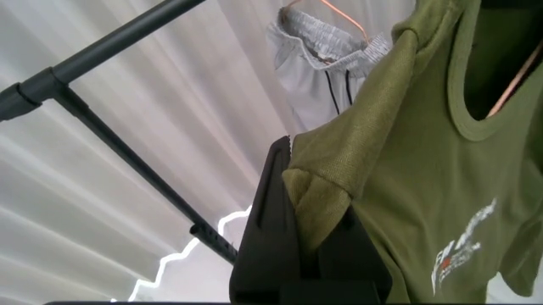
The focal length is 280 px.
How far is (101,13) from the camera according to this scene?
2.595 ft

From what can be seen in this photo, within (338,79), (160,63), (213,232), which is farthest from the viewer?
(160,63)

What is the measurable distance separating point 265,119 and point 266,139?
0.347 ft

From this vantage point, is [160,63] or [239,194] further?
[239,194]

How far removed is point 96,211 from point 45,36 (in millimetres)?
701

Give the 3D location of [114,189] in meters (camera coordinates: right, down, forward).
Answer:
(-0.643, 0.145, 1.127)

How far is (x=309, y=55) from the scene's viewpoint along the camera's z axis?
48.8 cm

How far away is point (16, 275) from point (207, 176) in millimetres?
869

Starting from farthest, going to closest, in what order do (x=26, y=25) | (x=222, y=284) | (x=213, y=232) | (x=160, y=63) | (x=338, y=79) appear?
(x=222, y=284), (x=160, y=63), (x=26, y=25), (x=213, y=232), (x=338, y=79)

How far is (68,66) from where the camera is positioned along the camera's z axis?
13.10 inches

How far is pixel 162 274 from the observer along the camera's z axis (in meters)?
1.500

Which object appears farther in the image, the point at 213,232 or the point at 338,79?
the point at 213,232

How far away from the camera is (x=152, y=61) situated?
36.48 inches

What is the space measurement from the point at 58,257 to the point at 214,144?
0.829 meters

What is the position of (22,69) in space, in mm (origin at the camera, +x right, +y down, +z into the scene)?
(-720, -247, 788)

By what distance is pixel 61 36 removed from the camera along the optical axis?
2.571 ft

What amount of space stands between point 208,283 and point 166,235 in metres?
0.320

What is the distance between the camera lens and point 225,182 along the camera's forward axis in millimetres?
1380

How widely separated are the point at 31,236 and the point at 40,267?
0.583 ft

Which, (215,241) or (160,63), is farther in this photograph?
(160,63)

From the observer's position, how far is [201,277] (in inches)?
54.67

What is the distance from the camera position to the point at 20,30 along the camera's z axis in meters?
0.744

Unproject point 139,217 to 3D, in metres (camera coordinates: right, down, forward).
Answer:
(-0.601, 0.293, 1.264)
